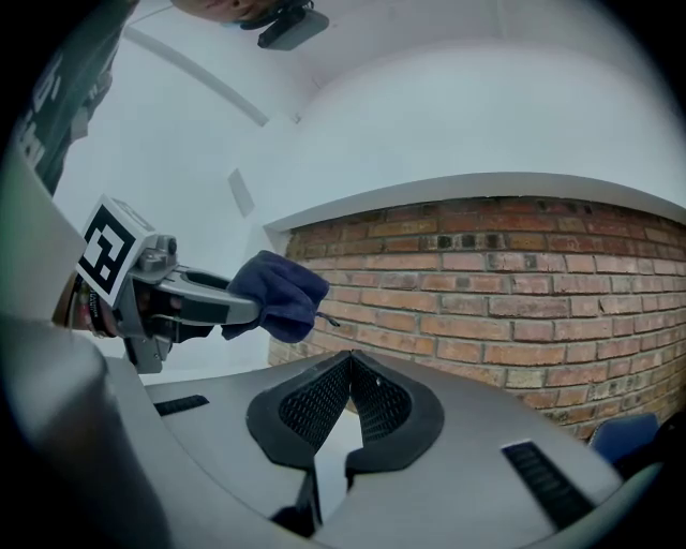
Relative to the camera, is the spot at pixel x=321, y=179 farther off than the spot at pixel x=338, y=359? Answer: Yes.
What is the distance between the camera and the spot at pixel x=261, y=218? Answer in a sentence. Answer: It's 0.725 m away.
Which is the closer of the two, the spot at pixel x=251, y=226 or the spot at pixel x=353, y=334? Tell me briefly. Answer: The spot at pixel x=353, y=334, by the look of it.
